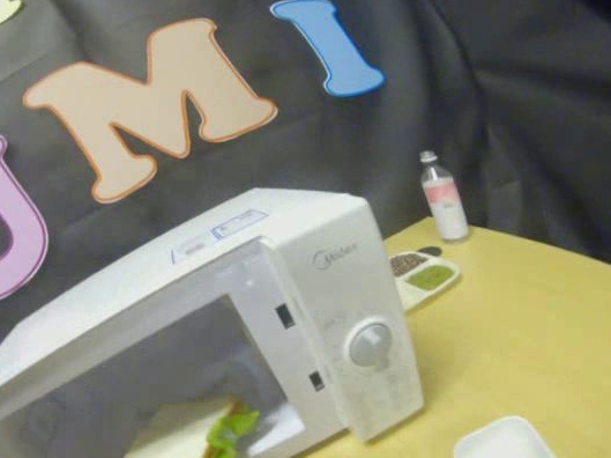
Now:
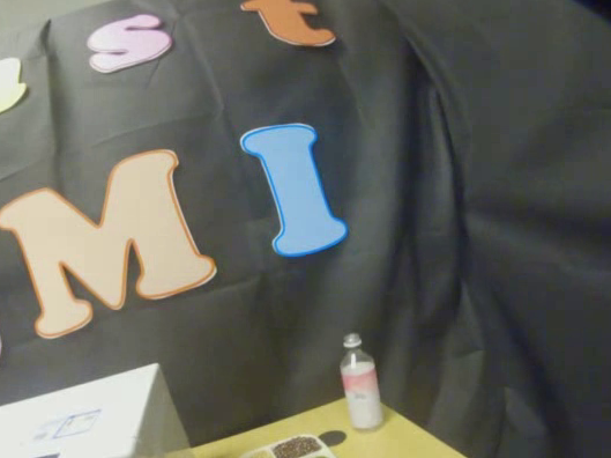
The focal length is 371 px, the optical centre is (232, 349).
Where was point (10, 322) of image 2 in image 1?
[55, 203]
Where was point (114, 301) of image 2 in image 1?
[179, 149]
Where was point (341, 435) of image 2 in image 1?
[436, 249]
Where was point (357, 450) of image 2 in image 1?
[461, 260]
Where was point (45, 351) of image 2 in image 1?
[99, 227]
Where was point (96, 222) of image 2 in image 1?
[143, 81]
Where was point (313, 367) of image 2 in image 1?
[387, 192]
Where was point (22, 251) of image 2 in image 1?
[62, 122]
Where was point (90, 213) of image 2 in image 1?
[134, 74]
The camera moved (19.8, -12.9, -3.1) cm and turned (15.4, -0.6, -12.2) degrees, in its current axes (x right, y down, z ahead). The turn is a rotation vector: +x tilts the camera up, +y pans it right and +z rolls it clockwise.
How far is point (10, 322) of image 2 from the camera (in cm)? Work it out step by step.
Match in image 1: (55, 203)
Lens distortion: too large to triangulate
Estimated depth ≈ 63.7 cm
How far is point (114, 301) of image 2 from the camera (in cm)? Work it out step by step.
Match in image 1: (179, 149)
Lens distortion: too large to triangulate
Estimated depth ≈ 64.9 cm
